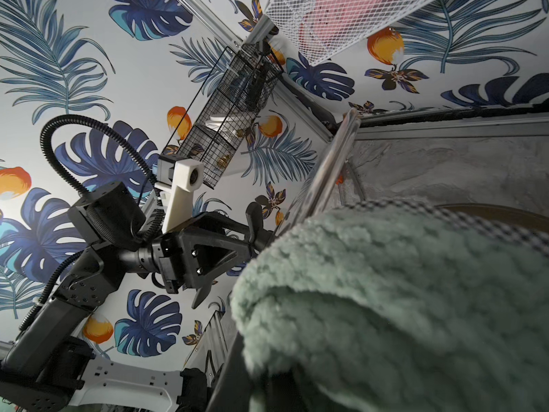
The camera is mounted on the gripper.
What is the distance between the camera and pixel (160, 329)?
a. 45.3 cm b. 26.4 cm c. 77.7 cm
c
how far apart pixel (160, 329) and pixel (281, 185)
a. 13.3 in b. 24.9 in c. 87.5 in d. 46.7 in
b
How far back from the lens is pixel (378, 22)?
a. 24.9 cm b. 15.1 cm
a
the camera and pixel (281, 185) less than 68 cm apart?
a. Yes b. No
b
